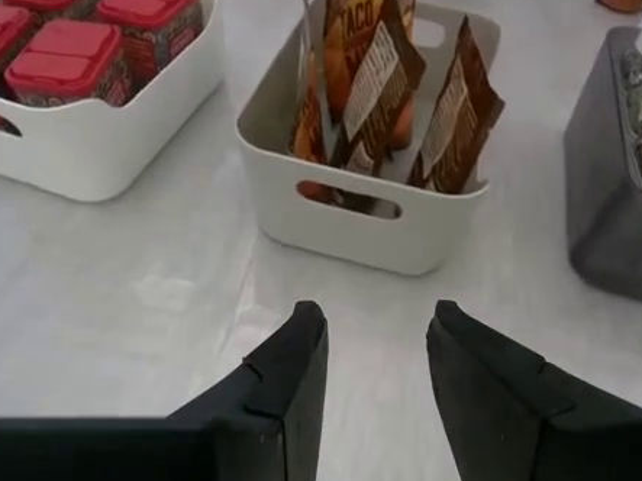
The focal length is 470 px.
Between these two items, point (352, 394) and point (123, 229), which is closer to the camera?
point (352, 394)

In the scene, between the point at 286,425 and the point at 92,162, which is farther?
the point at 92,162

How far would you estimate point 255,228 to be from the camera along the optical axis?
31.5cm

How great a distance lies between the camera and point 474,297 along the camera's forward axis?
0.288m

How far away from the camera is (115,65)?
11.60 inches

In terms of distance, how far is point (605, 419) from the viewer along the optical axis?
0.181 ft

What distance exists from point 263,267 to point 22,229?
0.158m

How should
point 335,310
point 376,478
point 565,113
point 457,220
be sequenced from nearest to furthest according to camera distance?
1. point 376,478
2. point 457,220
3. point 335,310
4. point 565,113

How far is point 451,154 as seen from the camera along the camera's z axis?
0.242 metres

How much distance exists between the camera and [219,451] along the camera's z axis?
0.038 m

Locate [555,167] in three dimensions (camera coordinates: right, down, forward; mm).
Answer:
(185, -58, 365)

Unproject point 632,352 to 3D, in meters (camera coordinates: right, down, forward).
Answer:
(0.184, 0.066, 0.269)

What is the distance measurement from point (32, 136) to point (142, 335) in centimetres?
13.1

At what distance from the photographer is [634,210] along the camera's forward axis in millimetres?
243

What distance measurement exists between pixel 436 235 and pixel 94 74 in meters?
0.215

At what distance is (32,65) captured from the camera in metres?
0.265

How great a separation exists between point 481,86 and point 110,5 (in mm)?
248

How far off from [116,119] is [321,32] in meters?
0.142

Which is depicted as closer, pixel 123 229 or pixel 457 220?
pixel 457 220

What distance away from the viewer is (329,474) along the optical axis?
0.224 m

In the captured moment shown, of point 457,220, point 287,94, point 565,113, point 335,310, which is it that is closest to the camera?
point 457,220

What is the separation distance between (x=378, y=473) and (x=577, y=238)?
0.193m

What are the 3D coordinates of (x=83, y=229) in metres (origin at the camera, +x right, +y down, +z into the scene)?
(-0.154, -0.007, 0.307)
